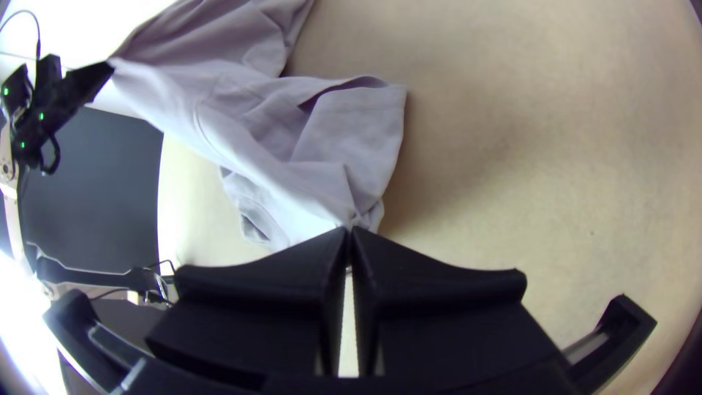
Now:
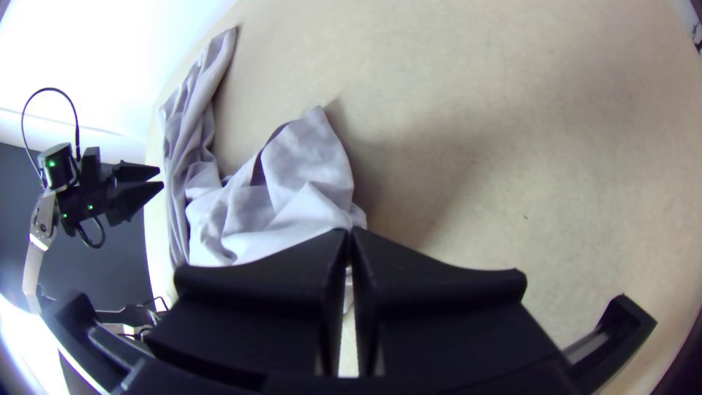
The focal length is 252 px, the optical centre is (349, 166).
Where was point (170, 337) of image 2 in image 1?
on the gripper
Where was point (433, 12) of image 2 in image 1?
[532, 19]
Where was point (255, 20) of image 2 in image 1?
out of view
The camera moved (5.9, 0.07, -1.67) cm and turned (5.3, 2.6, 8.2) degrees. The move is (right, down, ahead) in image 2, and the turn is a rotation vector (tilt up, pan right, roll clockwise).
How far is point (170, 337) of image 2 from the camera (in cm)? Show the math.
Same point in image 1: it moves with the camera, so can't triangulate
Depth ≈ 2.6 cm
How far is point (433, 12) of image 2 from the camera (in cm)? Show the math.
Same point in image 1: (532, 19)
Lens distortion: too large to triangulate
Depth ≈ 17.8 cm
